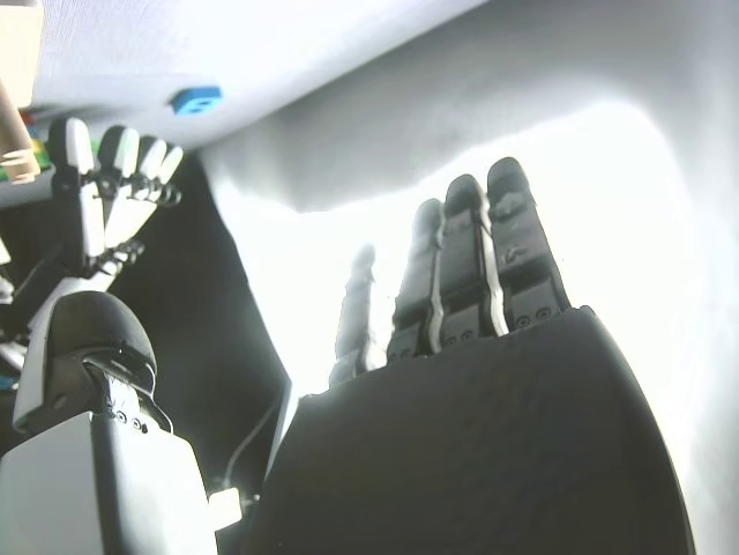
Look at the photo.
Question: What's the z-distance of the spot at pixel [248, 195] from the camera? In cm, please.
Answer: Roughly 53 centimetres.

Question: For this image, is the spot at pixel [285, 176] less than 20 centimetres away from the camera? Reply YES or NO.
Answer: NO

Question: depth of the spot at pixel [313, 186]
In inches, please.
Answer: 18 inches.

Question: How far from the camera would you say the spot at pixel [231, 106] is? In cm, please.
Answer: It's 35 centimetres away.

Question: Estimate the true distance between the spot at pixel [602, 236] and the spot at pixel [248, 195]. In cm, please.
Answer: I get 45 centimetres.

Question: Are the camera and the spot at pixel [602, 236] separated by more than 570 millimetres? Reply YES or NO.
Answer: NO

